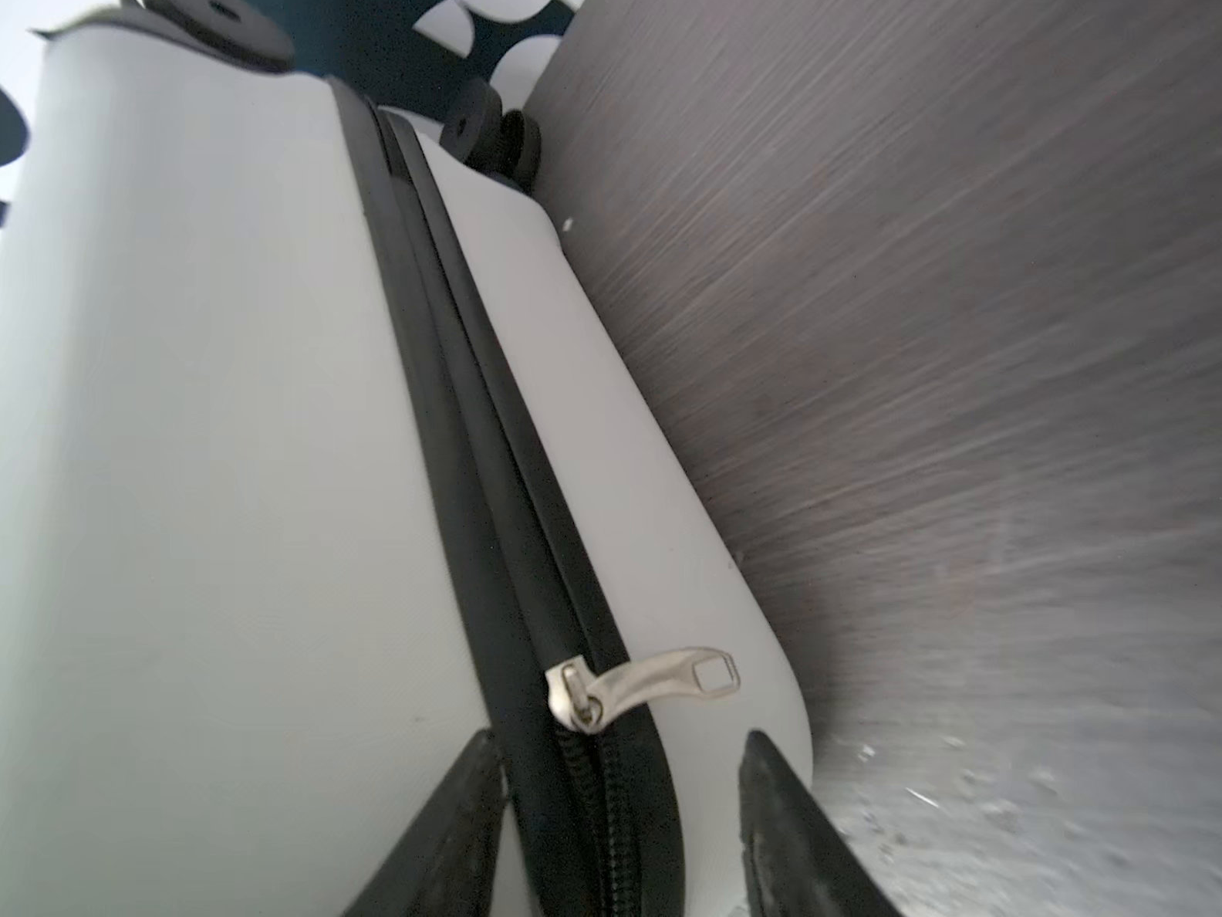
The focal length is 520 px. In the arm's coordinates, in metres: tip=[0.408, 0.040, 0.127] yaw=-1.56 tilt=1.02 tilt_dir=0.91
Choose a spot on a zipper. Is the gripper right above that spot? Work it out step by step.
Zipper: at (589, 699)
Spot straight below the gripper: (893, 649)
Offset right in the image ~ -0.016 m
Offset up in the image ~ 0.003 m
Image right, in the arm's axes = (cos(yaw), sin(yaw)) = (cos(-1.56), sin(-1.56)) = (0.011, -1.000)
Image up, in the arm's axes = (-sin(yaw), cos(yaw)) = (1.000, 0.011)
Move = offset right * image right + offset up * image up = -0.016 * (0.011, -1.000) + 0.003 * (1.000, 0.011) = (0.003, 0.016) m
New position = tip + move = (0.408, 0.040) + (0.003, 0.016) = (0.411, 0.056) m
Length of the move = sqrt(0.003**2 + 0.016**2) = 0.016 m
Lined up (within 0.02 m)? 0.016 < 0.02, so yes
